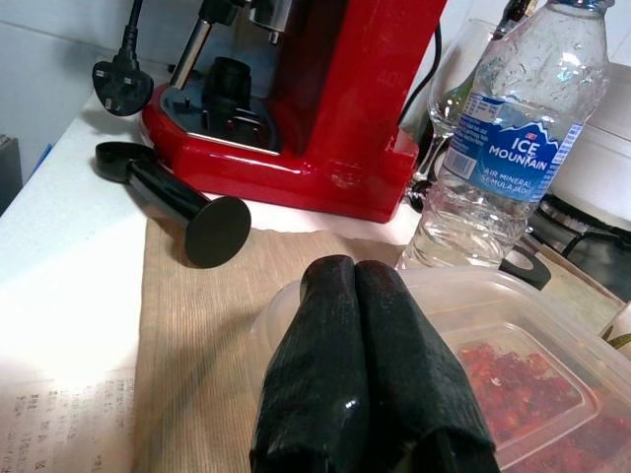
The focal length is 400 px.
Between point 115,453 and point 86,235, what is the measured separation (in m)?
0.143

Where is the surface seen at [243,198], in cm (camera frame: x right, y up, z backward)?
(-6.5, 3.4, -34.0)

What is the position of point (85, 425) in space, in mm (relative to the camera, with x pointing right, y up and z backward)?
(-88, -70, -150)

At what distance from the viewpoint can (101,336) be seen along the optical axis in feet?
0.604

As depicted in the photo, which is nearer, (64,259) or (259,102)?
(64,259)

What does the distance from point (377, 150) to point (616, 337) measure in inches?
8.59

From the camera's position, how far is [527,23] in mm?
217

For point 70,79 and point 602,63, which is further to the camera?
point 70,79

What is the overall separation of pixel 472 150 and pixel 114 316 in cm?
20.8

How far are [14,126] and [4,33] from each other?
0.322 feet

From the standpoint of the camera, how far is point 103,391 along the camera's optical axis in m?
0.162

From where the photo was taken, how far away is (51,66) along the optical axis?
442 mm

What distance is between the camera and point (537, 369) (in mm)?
193

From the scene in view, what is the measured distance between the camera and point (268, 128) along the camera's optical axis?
39.5cm

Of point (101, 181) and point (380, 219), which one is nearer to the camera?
point (101, 181)

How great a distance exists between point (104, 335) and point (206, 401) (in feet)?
0.194

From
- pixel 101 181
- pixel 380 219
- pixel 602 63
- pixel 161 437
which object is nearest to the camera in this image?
pixel 161 437

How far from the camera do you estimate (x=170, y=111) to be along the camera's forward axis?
1.158ft

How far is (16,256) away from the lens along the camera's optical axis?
0.211 meters

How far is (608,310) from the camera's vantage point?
372 mm

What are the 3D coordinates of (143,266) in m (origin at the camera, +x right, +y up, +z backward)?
(-0.102, -0.016, -0.232)

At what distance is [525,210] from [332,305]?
0.653 ft

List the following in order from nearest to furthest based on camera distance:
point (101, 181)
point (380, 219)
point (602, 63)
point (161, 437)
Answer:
point (161, 437), point (602, 63), point (101, 181), point (380, 219)
